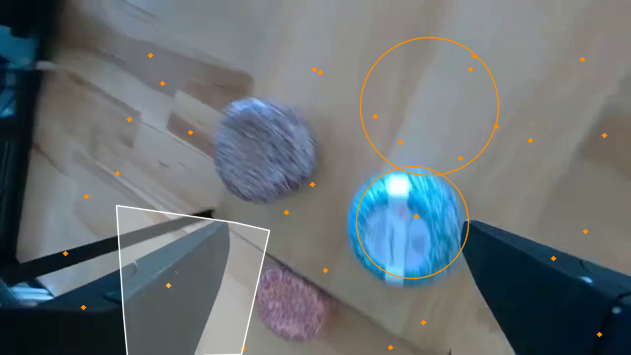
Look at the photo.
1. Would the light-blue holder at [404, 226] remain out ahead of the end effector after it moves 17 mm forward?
yes
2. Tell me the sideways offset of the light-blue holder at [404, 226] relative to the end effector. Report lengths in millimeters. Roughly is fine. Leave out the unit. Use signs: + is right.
29
